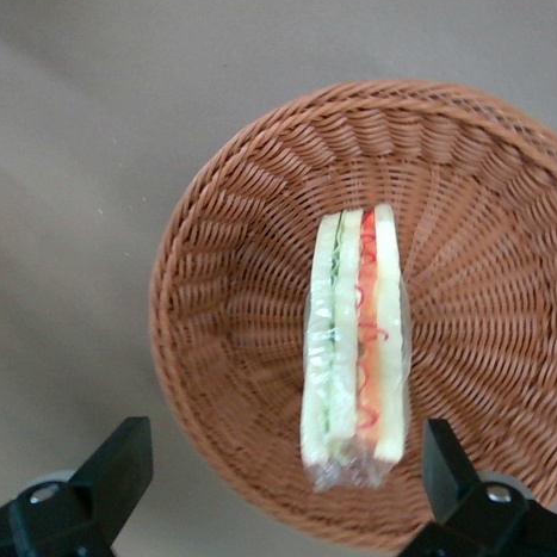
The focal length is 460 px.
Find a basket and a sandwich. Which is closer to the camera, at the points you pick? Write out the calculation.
Basket: pixel (240, 187), depth ≈ 28.4 cm
Sandwich: pixel (356, 356), depth ≈ 23.4 cm
Depths: 23.4 < 28.4
Closer: sandwich
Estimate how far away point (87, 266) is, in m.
0.350
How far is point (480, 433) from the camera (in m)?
0.320
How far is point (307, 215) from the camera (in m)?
0.310
